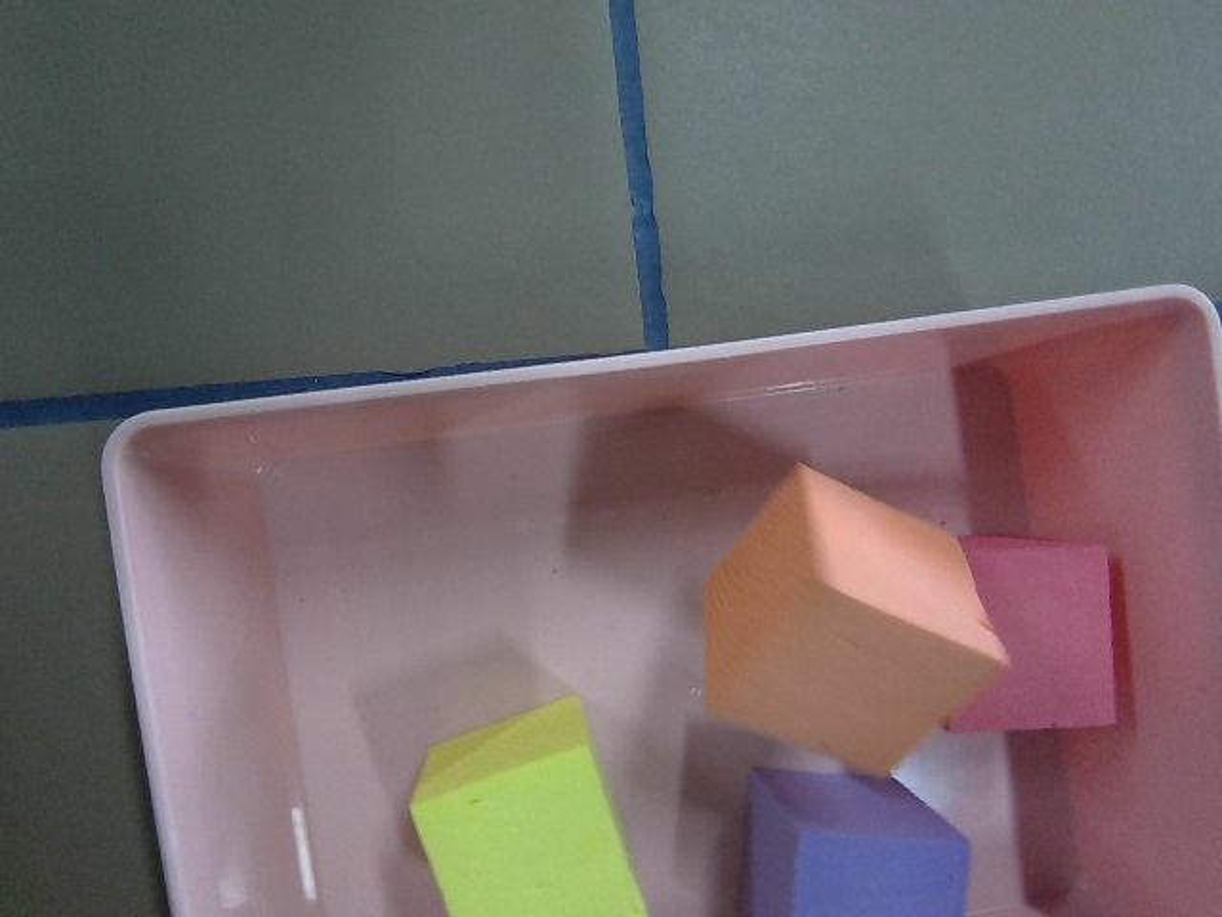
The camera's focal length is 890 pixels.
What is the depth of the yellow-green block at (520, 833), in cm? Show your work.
Physical size ≈ 6.0 cm
Endpoints: (431, 862), (611, 805)
Apparent size = √((611 - 431)² + (862 - 805)²) = 189 px
Distance = focal length · physical size / apparent size = 890 · 6.0 / 189 = 28.3 cm
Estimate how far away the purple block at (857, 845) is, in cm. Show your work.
Physical size ≈ 7.9 cm
Endpoints: (751, 842), (968, 850)
Apparent size = √((968 - 751)² + (850 - 842)²) = 217 px
Distance = focal length · physical size / apparent size = 890 · 7.9 / 217 = 32.4 cm
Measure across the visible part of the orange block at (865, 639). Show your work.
Physical size ≈ 10.3 cm
Endpoints: (717, 569), (978, 692)
Apparent size = √((978 - 717)² + (692 - 569)²) = 289 px
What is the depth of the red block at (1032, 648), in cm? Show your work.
Physical size ≈ 6.4 cm
Endpoints: (1032, 541), (1032, 728)
Apparent size = 728 - 541 = 187 px
Distance = focal length · physical size / apparent size = 890 · 6.4 / 187 = 30.5 cm
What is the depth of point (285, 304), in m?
0.34
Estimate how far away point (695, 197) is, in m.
0.36
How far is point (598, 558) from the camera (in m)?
0.35
